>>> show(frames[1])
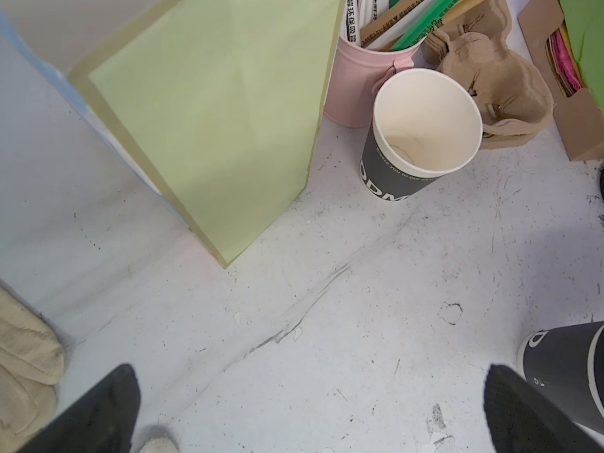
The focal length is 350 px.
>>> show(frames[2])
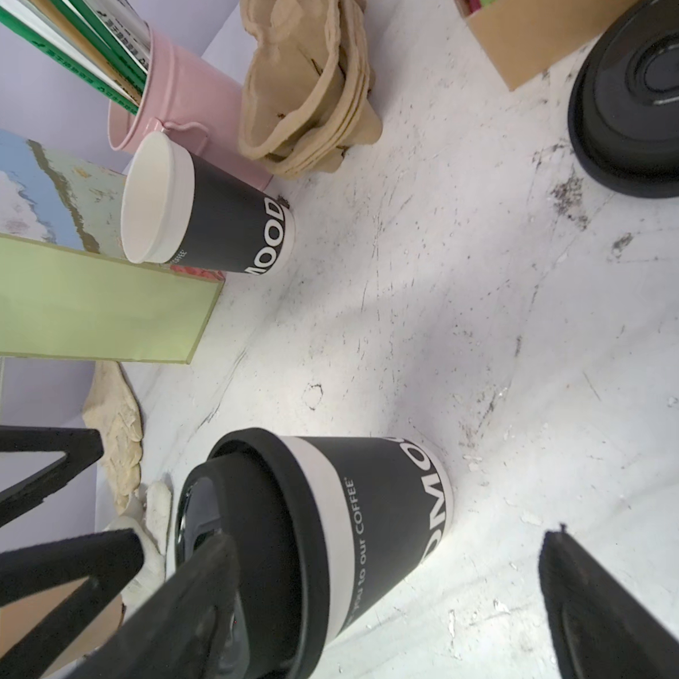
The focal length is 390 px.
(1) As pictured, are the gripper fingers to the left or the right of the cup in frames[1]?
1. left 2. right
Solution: 1
